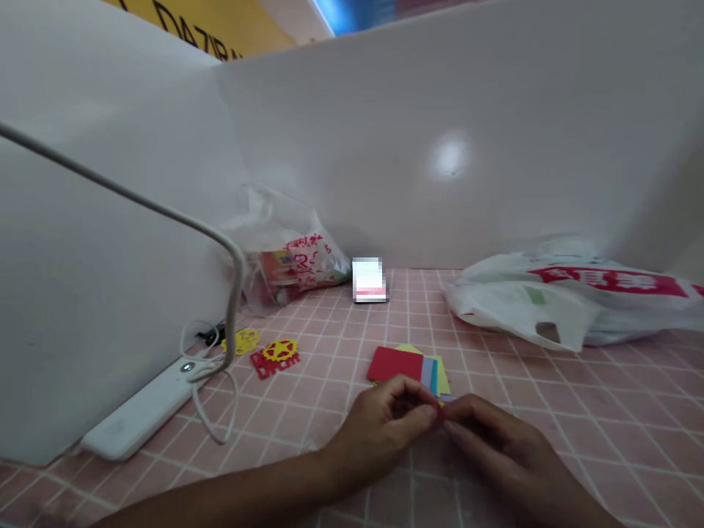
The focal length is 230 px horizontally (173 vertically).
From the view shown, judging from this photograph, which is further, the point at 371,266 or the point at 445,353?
the point at 371,266

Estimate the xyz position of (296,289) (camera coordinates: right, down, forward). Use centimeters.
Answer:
(-13.0, 7.9, 52.0)

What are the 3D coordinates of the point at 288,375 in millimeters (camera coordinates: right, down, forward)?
(-100, 232, 346)

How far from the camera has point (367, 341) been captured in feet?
1.314

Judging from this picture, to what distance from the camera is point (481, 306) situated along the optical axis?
0.347 meters

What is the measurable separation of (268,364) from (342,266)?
301 millimetres

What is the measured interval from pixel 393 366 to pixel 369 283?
0.261 metres

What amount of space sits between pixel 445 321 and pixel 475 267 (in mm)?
180

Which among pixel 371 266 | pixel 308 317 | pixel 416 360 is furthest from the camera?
pixel 371 266

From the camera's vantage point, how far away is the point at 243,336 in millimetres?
433

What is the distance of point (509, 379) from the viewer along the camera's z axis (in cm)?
32.1

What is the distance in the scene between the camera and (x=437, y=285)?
567mm

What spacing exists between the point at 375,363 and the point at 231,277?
1.197ft

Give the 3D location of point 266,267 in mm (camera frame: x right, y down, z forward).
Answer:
(-185, 11, 483)

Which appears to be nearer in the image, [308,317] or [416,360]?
[416,360]

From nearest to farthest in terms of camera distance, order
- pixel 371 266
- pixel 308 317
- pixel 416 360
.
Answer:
pixel 416 360 → pixel 308 317 → pixel 371 266

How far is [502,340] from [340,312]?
29.4 cm

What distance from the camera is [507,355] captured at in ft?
1.181

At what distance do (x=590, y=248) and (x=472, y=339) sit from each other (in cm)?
38.4

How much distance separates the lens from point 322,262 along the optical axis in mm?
488

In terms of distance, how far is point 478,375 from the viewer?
12.87 inches

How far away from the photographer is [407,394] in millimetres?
250
